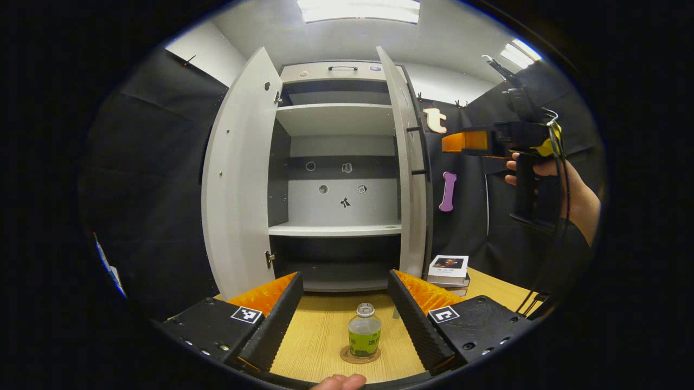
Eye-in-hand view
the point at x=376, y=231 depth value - 49.3 centimetres.
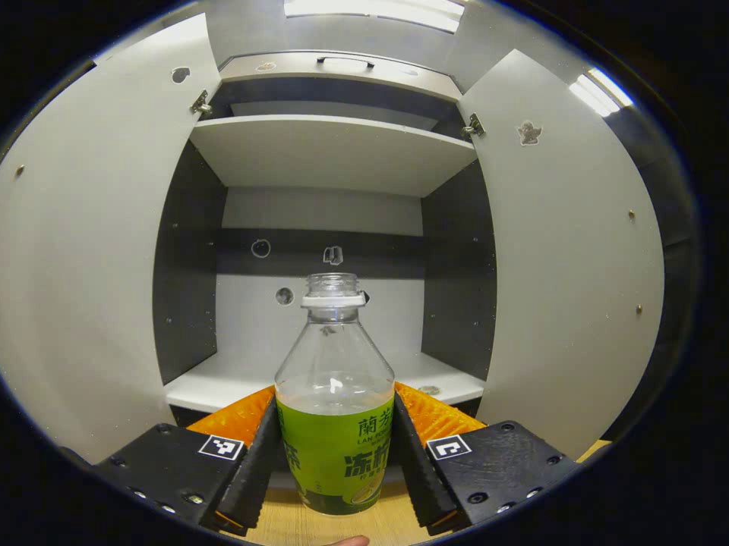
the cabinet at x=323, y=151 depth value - 37.9 centimetres.
